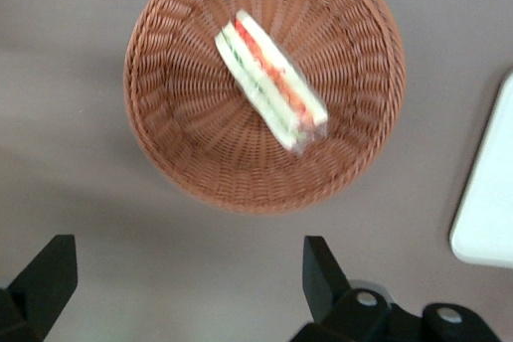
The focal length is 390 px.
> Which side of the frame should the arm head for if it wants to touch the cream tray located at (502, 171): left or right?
Right.
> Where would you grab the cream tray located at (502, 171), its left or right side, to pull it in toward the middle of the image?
Left.
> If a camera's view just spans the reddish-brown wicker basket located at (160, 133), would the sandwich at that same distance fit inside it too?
Yes.
